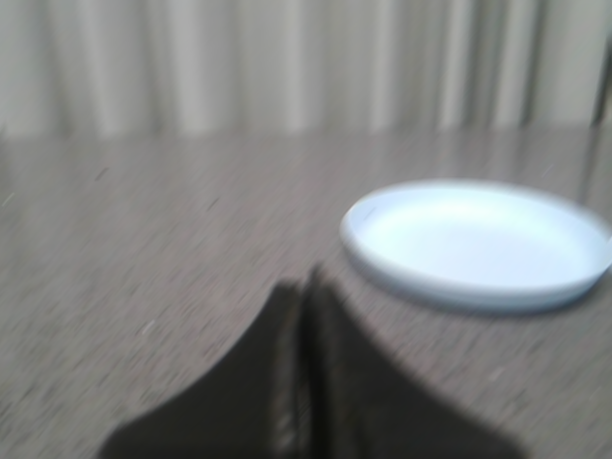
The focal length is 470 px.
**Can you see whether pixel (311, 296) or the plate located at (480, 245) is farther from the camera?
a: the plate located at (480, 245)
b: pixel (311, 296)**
a

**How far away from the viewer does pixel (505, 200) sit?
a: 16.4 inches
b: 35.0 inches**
a

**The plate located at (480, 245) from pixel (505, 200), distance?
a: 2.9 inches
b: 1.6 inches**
a

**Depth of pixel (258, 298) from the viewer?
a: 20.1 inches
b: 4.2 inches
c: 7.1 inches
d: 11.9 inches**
d

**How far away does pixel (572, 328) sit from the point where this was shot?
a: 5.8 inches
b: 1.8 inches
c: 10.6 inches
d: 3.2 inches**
c

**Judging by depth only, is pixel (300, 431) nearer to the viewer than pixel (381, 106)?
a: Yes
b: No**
a

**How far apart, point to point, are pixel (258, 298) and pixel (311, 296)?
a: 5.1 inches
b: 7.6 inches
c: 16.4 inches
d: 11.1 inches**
b

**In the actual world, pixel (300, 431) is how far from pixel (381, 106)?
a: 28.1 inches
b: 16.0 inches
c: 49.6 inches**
a

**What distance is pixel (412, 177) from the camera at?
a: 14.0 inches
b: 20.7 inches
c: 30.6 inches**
b

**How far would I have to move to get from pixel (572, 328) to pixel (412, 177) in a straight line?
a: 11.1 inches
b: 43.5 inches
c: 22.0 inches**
a

